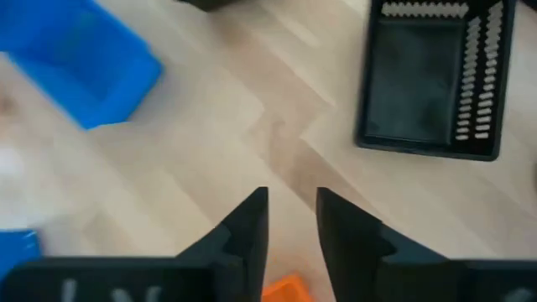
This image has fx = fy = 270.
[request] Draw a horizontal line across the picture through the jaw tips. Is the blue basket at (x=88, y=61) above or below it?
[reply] above
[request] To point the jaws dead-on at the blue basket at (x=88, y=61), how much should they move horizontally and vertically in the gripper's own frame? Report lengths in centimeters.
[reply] 24.8 cm left, then 4.0 cm up
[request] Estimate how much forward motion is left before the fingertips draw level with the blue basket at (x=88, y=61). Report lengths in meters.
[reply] 0.280 m
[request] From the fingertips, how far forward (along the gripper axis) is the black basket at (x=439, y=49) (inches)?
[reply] 7.8 in
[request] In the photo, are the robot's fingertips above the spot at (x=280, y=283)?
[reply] yes
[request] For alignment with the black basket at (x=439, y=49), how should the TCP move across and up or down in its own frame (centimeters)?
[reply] 16.3 cm right, then 5.6 cm up
